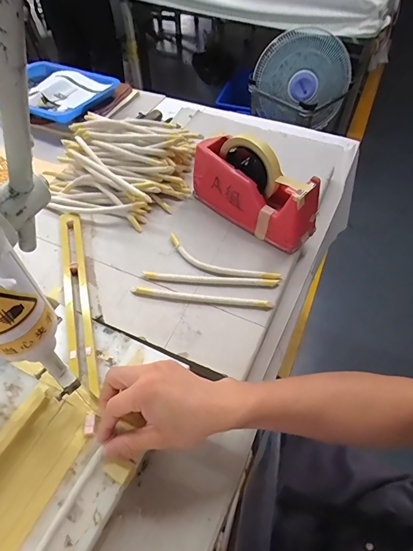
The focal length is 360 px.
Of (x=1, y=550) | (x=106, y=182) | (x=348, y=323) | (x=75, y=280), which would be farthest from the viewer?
(x=348, y=323)

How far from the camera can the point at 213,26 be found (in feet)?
7.707

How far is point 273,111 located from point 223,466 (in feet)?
4.867

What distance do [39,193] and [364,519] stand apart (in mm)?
539

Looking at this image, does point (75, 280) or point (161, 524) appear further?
point (75, 280)

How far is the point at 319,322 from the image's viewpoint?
4.619 feet

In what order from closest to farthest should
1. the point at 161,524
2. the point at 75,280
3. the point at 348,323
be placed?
the point at 161,524
the point at 75,280
the point at 348,323

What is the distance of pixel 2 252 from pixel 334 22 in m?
1.869

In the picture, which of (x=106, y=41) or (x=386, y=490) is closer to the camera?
(x=386, y=490)

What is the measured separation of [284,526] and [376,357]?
3.033 ft

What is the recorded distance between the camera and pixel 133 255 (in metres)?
0.533

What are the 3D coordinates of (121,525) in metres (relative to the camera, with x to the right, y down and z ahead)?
(-0.091, 0.268, 0.385)

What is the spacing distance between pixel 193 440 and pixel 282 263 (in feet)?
0.910

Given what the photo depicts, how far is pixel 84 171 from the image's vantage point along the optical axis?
601mm

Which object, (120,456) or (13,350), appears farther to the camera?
(120,456)

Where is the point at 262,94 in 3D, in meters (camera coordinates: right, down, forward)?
(0.233, -0.759, 1.500)

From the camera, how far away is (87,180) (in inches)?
23.18

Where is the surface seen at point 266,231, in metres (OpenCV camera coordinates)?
(0.088, -0.064, 0.524)

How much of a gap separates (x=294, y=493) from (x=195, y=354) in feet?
1.075

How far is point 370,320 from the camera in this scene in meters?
1.375

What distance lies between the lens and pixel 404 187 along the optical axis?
3.496 feet

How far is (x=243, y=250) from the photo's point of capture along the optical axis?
527 millimetres

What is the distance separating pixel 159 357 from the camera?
43.6 cm
